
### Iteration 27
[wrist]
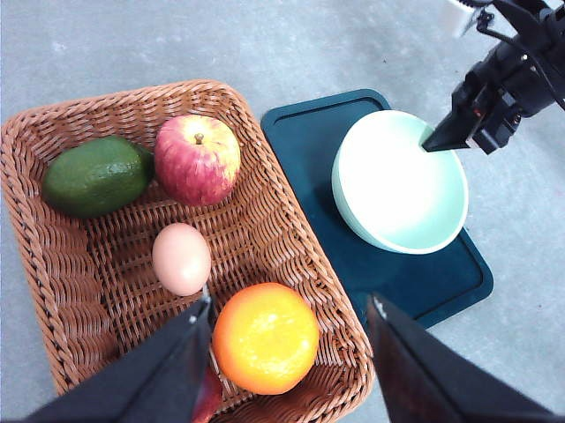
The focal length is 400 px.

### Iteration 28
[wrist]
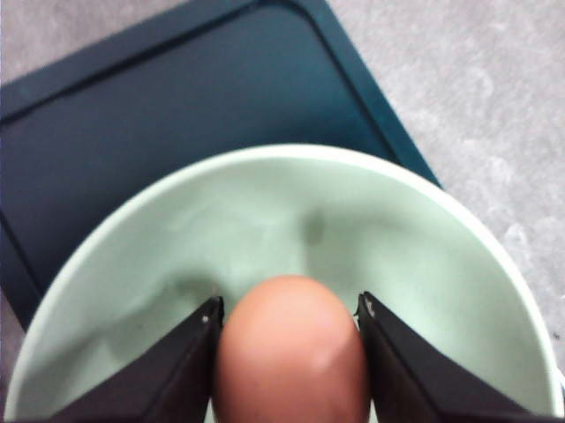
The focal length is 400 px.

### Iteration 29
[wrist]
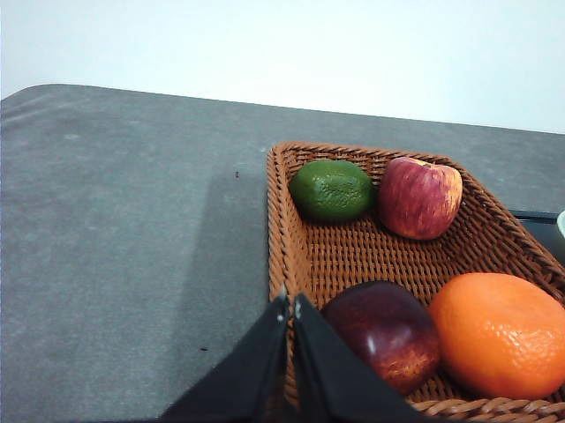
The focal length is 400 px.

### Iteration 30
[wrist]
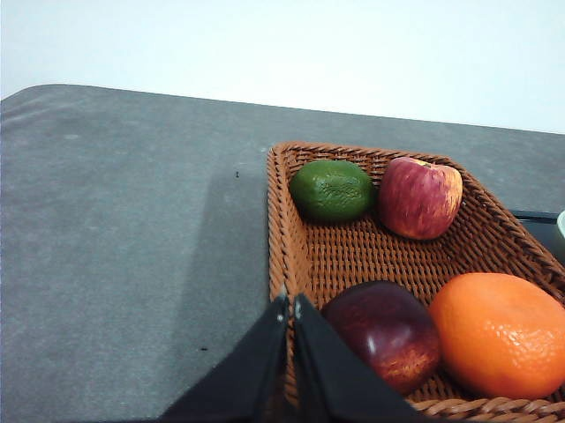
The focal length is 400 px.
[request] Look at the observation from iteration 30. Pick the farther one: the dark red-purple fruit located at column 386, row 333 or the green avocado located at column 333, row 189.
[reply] green avocado
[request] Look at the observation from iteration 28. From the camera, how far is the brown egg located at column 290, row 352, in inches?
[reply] 3.9
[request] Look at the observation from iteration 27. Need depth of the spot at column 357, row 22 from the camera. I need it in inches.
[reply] 21.7
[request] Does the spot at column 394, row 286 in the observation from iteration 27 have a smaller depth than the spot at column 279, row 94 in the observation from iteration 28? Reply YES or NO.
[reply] NO
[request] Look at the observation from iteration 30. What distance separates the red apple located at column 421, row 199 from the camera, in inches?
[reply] 13.2
